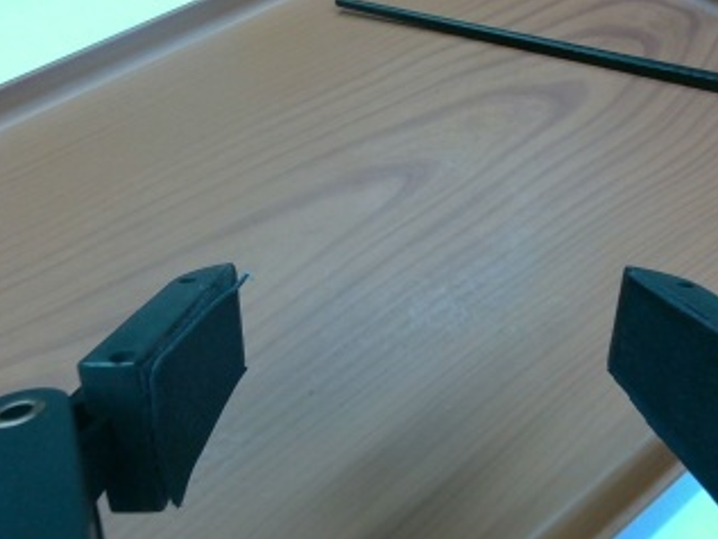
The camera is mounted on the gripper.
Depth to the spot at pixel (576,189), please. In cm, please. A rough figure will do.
Around 17 centimeters.
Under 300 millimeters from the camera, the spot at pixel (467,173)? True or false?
True.
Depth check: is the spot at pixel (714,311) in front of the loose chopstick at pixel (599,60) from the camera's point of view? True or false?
True.
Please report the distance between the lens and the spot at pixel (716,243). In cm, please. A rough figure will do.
Around 16 centimeters.
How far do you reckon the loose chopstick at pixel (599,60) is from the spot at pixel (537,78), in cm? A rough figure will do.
Around 3 centimeters.
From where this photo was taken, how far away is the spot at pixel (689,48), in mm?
Around 203 millimeters.
